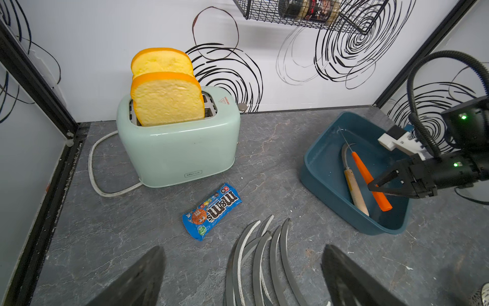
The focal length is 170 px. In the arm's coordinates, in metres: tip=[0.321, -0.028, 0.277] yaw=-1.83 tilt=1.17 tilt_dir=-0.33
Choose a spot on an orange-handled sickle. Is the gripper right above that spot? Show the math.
Orange-handled sickle: at (382, 202)
Going straight down, the gripper lands at: (217, 289)
Offset right in the image ~ 0.341 m
Offset up in the image ~ 0.143 m
Image right, in the arm's axes = (cos(yaw), sin(yaw)) = (cos(-1.83), sin(-1.83)) = (-0.256, -0.967)
Image up, in the arm's axes = (-sin(yaw), cos(yaw)) = (0.967, -0.256)
Move = offset right * image right + offset up * image up = 0.341 * (-0.256, -0.967) + 0.143 * (0.967, -0.256) = (0.051, -0.366) m
Target = tip + move = (0.321, -0.028) + (0.051, -0.366) = (0.372, -0.394) m
Distance to move = sqrt(0.051**2 + (-0.366)**2) = 0.370 m
Lined up (within 0.02 m)? 0.370 >= 0.02, so no
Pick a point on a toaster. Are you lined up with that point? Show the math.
Toaster: at (177, 153)
Going straight down, the gripper lands at: (217, 289)
Offset right in the image ~ -0.098 m
Offset up in the image ~ 0.184 m
Image right, in the arm's axes = (cos(yaw), sin(yaw)) = (cos(-1.83), sin(-1.83)) = (-0.256, -0.967)
Image up, in the arm's axes = (-sin(yaw), cos(yaw)) = (0.967, -0.256)
Move = offset right * image right + offset up * image up = -0.098 * (-0.256, -0.967) + 0.184 * (0.967, -0.256) = (0.203, 0.048) m
Target = tip + move = (0.321, -0.028) + (0.203, 0.048) = (0.524, 0.020) m
Distance to move = sqrt(0.203**2 + 0.048**2) = 0.209 m
Lined up (within 0.02 m)? 0.209 >= 0.02, so no
